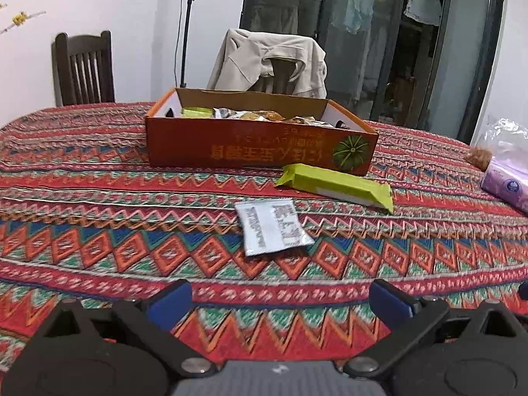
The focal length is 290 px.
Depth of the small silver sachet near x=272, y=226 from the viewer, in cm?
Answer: ~27.1 cm
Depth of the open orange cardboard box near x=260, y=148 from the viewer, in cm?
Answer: ~37.6 cm
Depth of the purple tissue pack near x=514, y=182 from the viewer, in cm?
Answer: ~43.5 cm
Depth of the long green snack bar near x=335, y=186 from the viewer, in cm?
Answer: ~35.0 cm
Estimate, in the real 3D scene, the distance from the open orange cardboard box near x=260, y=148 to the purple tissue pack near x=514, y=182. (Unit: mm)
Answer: ~501 mm
